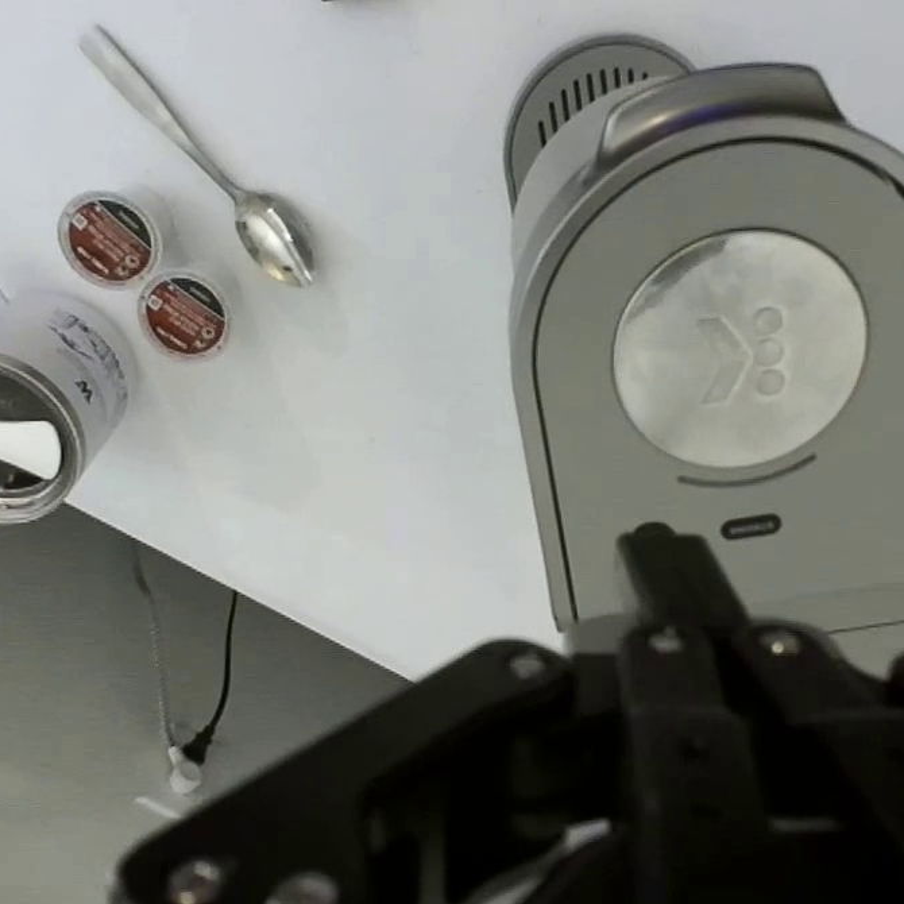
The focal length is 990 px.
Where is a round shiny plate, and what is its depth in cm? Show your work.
Location: (742, 348)
Opposite edges: (634, 425), (845, 275)
Apparent size = sqrt((845 - 634)^2 + (425 - 275)^2) = 259 px
Real size ≈ 6.2 cm
Depth = focal length * real size / apparent size = 990 * 6.2 / 259 = 23.7 cm
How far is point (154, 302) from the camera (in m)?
0.51
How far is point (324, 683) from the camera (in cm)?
118.7
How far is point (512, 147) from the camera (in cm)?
49.3
